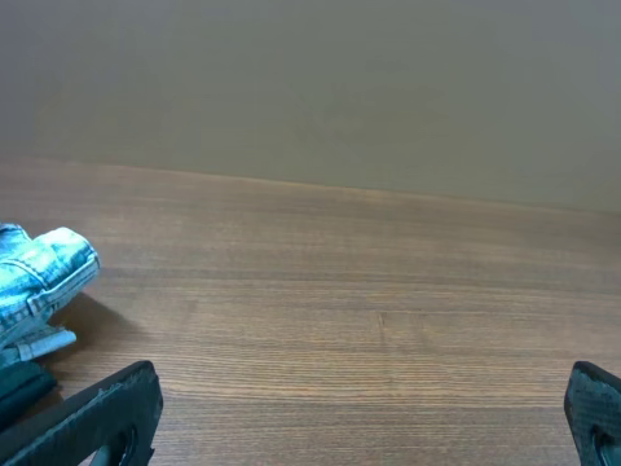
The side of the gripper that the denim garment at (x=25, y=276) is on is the left.
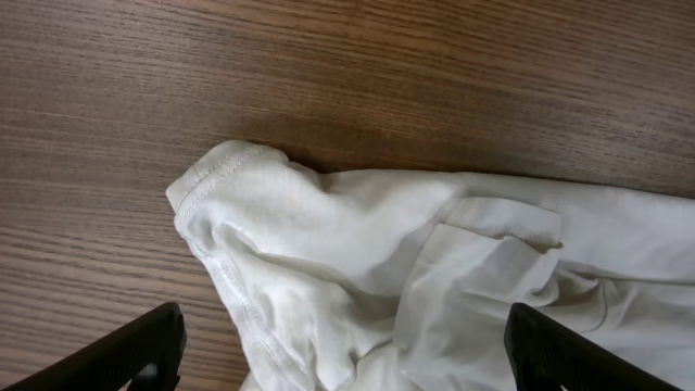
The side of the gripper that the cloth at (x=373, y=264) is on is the right.
